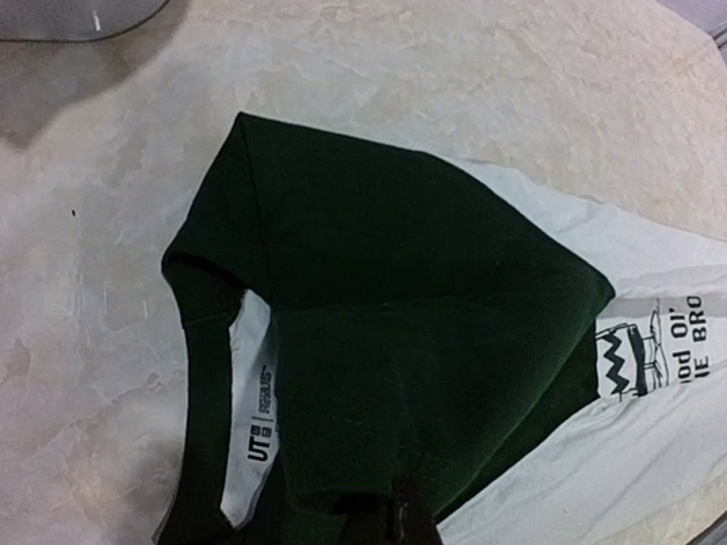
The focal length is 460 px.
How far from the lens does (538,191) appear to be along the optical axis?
1.084ft

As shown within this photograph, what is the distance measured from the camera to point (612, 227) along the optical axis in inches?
13.81

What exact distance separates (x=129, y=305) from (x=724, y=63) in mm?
1001

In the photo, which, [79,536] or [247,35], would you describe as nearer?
[79,536]

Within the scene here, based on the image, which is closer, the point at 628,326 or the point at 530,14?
the point at 628,326

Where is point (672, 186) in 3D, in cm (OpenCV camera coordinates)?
(32.7, -9.0, 40.7)

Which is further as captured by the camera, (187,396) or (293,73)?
(293,73)

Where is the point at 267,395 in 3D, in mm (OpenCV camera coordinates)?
(-50, 63, 229)

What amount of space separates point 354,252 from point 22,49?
26.7cm

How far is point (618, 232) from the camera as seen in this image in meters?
0.352

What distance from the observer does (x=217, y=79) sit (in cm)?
26.9

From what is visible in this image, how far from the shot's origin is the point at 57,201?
222 millimetres

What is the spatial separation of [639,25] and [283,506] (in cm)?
67.0

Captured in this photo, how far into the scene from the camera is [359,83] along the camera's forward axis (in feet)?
0.994

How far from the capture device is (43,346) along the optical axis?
0.204 m

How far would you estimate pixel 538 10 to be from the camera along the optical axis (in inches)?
15.77

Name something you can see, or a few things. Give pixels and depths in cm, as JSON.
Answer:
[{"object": "dark green sleeve cloth", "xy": [405, 292], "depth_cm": 26.1}]

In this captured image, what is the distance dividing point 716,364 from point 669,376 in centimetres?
9.7
